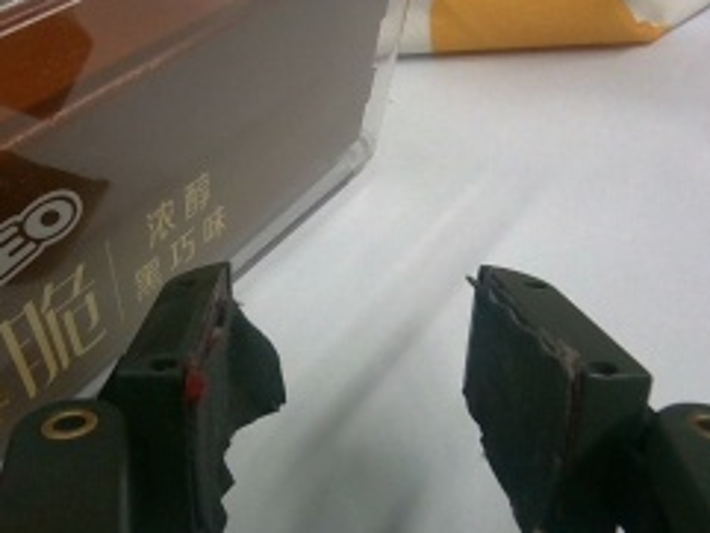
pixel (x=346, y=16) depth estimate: 13.1 centimetres
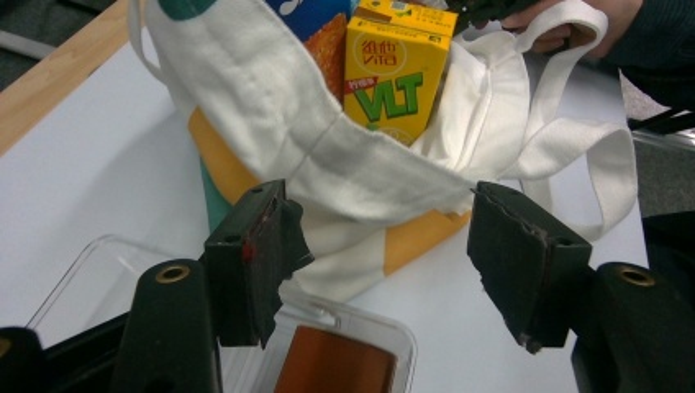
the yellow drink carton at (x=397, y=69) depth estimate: 23.0 centimetres
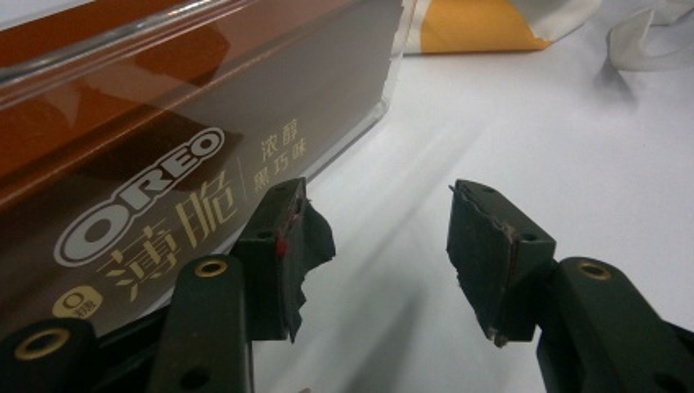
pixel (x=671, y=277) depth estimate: 13.5 centimetres
